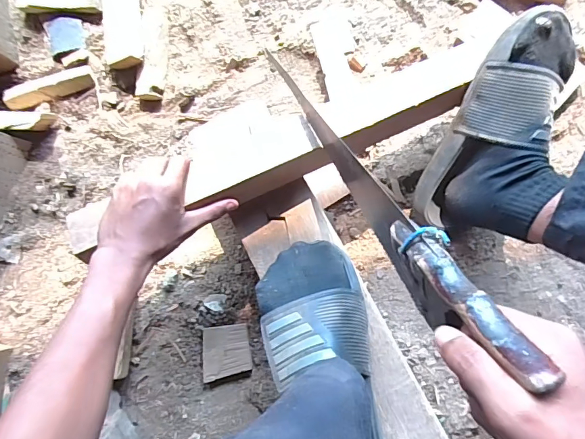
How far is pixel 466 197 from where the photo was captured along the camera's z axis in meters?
0.497

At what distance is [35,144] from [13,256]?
0.165m

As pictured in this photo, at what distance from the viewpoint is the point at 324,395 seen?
0.272 m

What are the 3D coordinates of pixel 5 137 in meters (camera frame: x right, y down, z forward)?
(-0.390, -0.111, 0.567)

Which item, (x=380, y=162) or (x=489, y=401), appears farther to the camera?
(x=380, y=162)

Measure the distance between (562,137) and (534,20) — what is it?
0.209 m

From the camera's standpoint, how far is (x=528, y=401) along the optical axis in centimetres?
20.5

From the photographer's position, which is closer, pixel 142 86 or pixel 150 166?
pixel 150 166

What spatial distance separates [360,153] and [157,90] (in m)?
0.300

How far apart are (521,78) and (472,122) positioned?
6.3 centimetres

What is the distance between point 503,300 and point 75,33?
0.697 m

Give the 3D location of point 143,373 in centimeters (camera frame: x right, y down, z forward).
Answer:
(-20.4, 21.0, 58.2)

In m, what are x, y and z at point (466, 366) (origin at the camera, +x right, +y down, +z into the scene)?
(0.091, 0.077, 0.225)

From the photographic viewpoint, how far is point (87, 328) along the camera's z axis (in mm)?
332

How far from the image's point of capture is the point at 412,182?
56.3 cm

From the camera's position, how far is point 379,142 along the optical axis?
0.578m

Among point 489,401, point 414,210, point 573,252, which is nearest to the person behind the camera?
point 489,401

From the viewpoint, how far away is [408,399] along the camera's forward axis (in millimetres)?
455

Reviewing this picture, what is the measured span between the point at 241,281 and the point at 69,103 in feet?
1.175

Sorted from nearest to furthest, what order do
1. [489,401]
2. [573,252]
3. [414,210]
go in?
[489,401], [573,252], [414,210]

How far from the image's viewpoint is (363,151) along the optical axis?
57.8 centimetres

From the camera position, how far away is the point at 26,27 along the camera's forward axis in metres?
0.605

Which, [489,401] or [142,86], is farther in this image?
[142,86]
